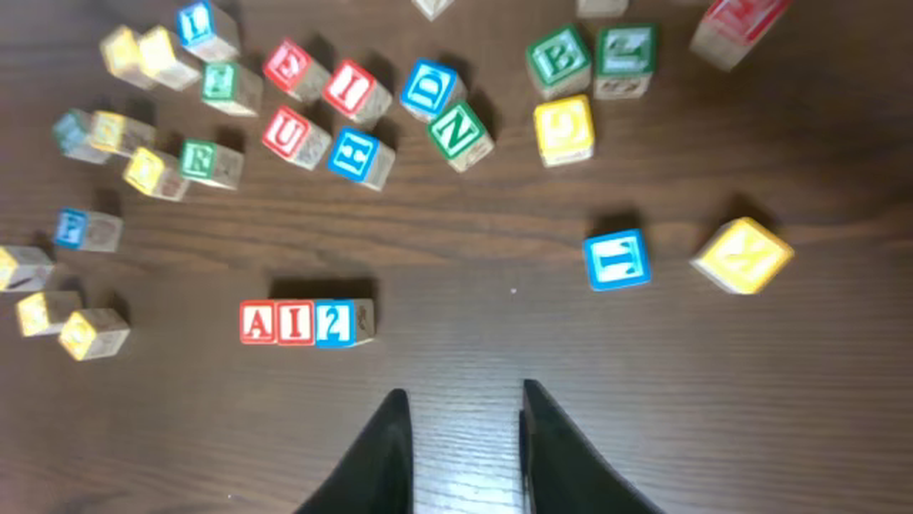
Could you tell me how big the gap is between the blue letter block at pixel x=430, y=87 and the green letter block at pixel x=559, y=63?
Approx. 4.3 centimetres.
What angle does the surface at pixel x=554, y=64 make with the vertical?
Approx. 88°.
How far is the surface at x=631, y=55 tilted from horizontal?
Approx. 1°.
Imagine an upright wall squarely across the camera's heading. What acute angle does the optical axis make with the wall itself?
Approx. 16°.
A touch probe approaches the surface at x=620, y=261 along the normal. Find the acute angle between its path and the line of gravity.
Approx. 1°.
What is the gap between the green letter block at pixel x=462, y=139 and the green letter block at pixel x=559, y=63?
Approx. 3.9 centimetres.
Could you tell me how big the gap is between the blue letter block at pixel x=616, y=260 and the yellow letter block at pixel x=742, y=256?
Approx. 2.1 centimetres.
